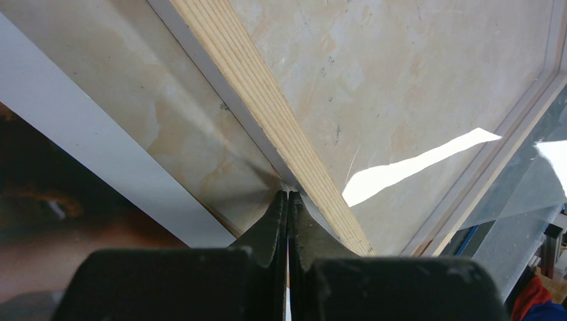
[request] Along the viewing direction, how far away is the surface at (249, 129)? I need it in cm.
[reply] Approx. 12.6 centimetres.
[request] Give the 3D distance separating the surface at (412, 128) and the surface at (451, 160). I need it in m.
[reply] Approx. 0.088 metres.
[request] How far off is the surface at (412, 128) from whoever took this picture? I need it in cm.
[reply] Approx. 20.5 centimetres.
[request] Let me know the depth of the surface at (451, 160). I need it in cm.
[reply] Approx. 26.3 centimetres.
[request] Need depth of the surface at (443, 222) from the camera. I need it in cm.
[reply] Approx. 27.1 centimetres.
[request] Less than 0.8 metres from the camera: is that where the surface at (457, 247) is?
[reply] Yep.
